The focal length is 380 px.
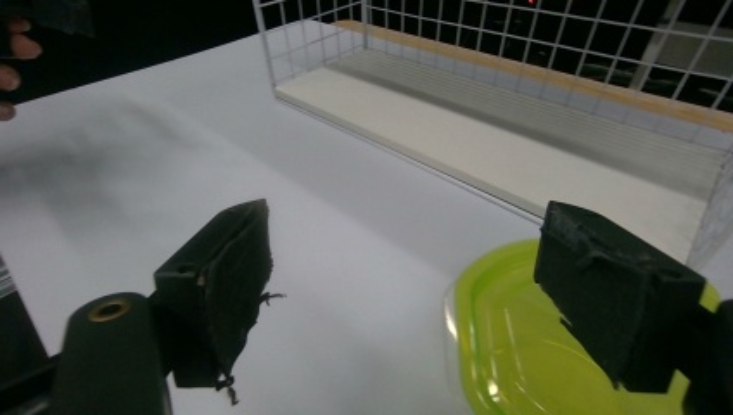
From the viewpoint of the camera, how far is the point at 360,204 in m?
0.291

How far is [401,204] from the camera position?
29.0cm

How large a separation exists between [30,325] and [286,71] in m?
0.377

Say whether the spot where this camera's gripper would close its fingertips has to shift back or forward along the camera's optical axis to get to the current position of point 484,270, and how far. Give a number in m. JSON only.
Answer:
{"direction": "forward", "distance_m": 0.050}

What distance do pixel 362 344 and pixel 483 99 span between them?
0.932 ft

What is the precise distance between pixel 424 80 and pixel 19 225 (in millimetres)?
388

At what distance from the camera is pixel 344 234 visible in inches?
10.56

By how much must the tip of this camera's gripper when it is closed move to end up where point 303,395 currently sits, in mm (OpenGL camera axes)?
(-40, -87, -74)

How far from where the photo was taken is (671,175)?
11.14 inches

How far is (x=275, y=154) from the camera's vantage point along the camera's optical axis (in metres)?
0.345

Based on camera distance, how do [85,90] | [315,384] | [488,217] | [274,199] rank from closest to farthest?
[315,384], [488,217], [274,199], [85,90]

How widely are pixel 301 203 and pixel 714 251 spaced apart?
275 millimetres

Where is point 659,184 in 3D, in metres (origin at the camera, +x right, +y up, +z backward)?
(0.217, 0.017, -0.276)

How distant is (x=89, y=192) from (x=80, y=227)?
44mm

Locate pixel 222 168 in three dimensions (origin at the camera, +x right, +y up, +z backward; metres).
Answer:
(-0.127, 0.034, -0.332)

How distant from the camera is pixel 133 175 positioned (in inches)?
12.91

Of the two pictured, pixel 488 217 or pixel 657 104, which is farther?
pixel 657 104

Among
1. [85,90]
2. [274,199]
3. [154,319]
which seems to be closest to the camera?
[154,319]

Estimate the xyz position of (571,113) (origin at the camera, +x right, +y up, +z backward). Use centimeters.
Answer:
(19.6, 8.9, -35.6)

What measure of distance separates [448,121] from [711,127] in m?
0.257

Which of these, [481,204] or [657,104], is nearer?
[481,204]

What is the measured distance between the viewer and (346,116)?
365 mm

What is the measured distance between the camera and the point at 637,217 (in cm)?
25.2

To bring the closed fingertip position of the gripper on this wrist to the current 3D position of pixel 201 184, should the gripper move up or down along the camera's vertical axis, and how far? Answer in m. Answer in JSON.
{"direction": "up", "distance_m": 0.026}

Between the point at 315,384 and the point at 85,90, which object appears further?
the point at 85,90

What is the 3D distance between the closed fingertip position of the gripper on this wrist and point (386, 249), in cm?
14.6

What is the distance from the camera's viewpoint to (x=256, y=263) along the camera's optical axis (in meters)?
0.084
